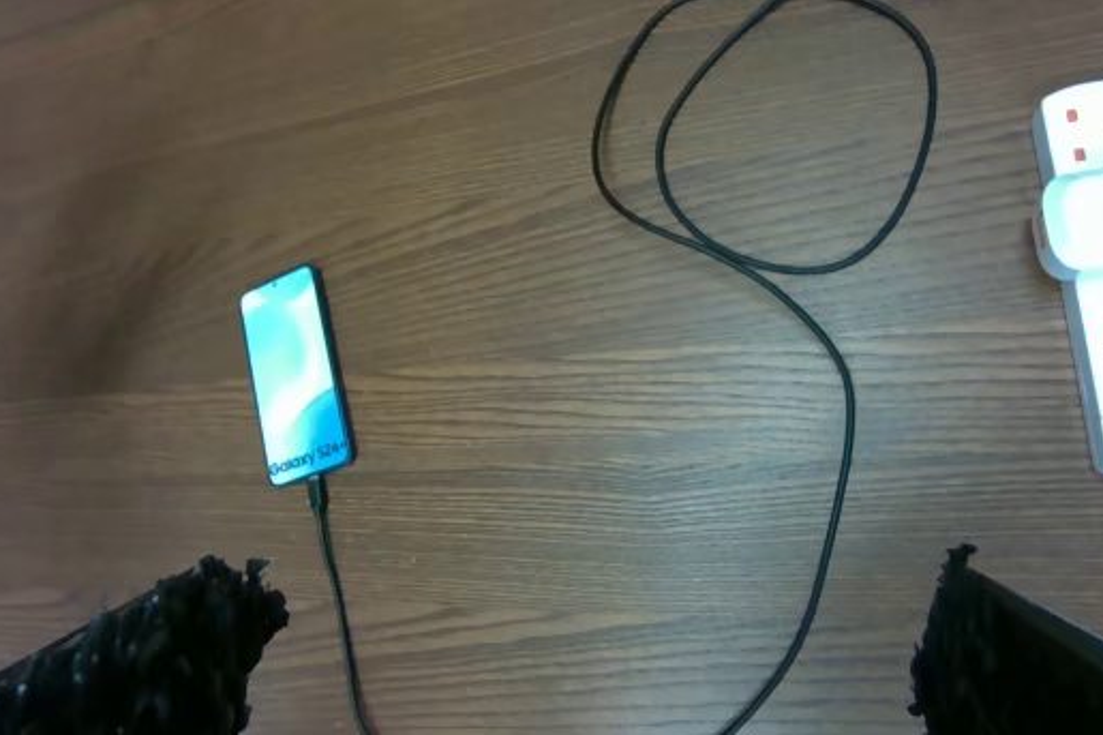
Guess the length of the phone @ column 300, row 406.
about 15.5cm
